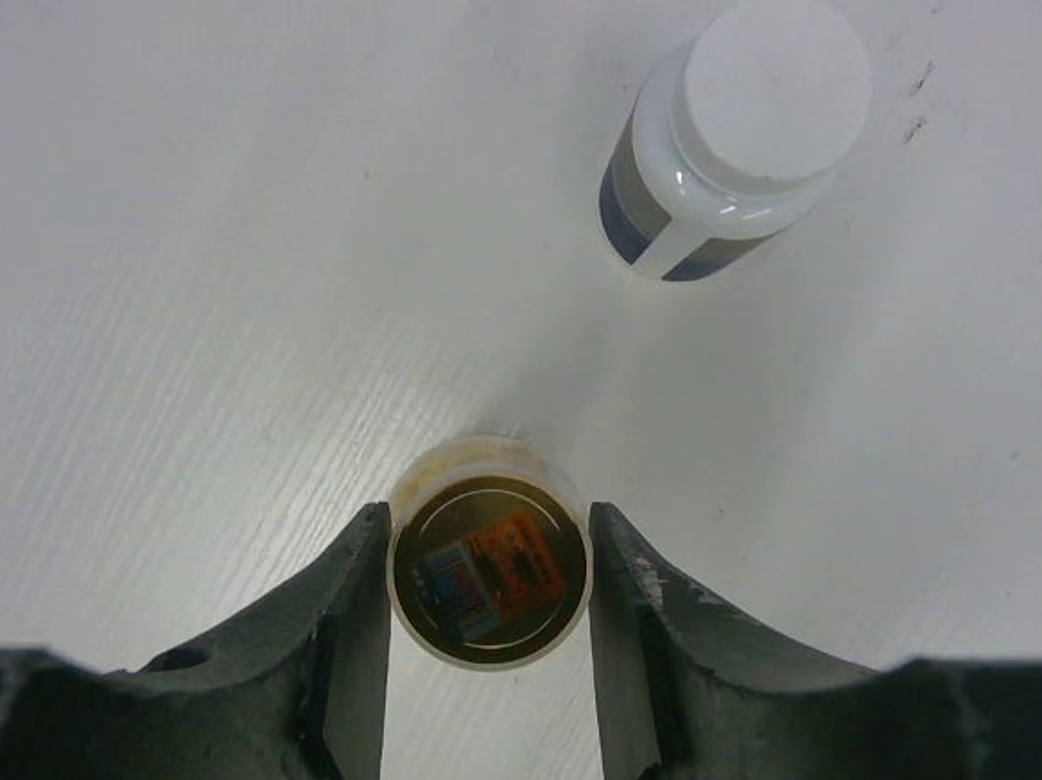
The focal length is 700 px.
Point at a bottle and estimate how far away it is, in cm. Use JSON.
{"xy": [746, 121], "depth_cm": 14.2}
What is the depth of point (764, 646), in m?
0.07
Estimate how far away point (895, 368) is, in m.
0.23
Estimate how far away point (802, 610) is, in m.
0.23
